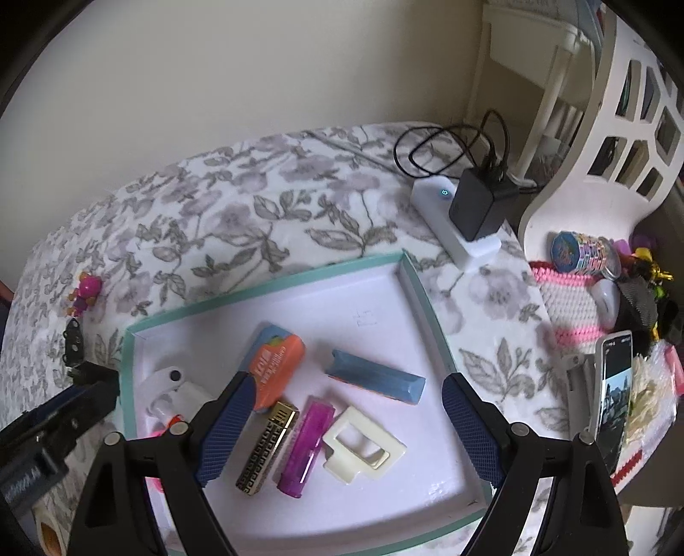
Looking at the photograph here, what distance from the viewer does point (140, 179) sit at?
0.376 metres

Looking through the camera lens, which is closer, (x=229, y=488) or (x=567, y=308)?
(x=229, y=488)

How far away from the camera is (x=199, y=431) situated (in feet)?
0.217

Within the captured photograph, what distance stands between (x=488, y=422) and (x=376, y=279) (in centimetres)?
18.7

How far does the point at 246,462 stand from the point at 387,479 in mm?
115

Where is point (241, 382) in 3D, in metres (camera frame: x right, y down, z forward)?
(-0.042, 0.032, 0.096)

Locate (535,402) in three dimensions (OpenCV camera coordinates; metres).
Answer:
(0.178, 0.095, 0.188)

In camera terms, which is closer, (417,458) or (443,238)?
(417,458)

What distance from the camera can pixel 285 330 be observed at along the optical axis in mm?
207

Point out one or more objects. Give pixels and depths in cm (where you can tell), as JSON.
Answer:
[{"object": "white power strip", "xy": [440, 215], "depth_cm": 25.1}, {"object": "shallow teal-rimmed tray", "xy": [273, 278]}, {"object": "grey-blue bar", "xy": [376, 378], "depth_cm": 16.8}, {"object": "orange-and-blue packet", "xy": [275, 370], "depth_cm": 19.0}, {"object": "cream hair clip", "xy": [364, 448], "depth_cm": 18.2}, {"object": "gold patterned case", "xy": [267, 448], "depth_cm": 16.5}]

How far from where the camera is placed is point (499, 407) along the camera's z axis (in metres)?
0.191

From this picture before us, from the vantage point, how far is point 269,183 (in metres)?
0.320

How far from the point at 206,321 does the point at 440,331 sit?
0.215 metres

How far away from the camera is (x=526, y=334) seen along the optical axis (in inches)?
8.58

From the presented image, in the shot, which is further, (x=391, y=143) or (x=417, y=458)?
(x=391, y=143)

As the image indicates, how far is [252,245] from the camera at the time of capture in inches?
10.76

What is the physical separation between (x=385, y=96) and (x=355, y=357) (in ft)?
1.505

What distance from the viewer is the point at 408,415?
7.58 inches
